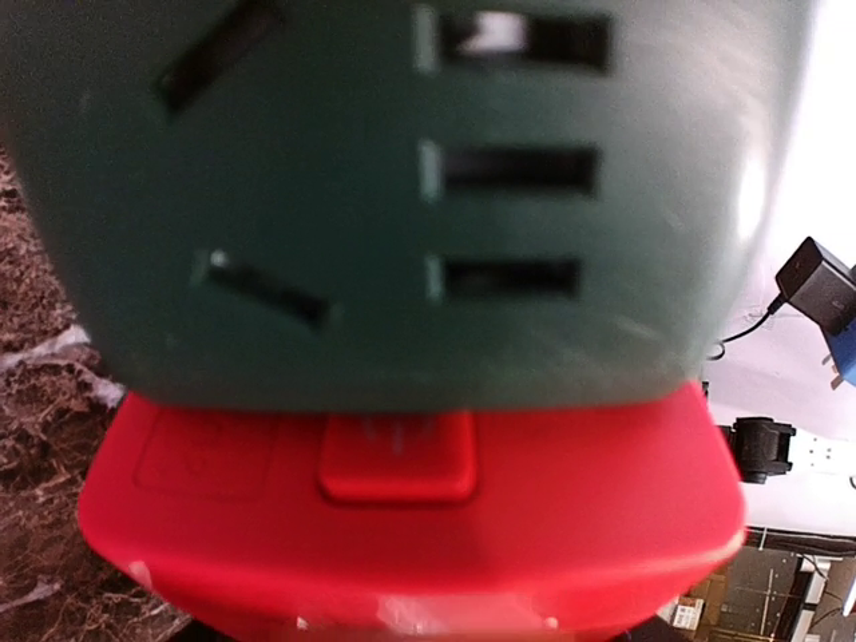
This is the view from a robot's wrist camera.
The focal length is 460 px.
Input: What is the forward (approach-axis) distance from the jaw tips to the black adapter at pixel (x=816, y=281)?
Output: About 109 mm along the axis.
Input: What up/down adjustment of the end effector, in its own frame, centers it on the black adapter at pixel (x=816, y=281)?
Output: Move the gripper 35 mm up.
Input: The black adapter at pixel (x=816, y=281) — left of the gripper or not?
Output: no
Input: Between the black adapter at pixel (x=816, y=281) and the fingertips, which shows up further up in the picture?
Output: The black adapter at pixel (x=816, y=281) is further up in the picture.
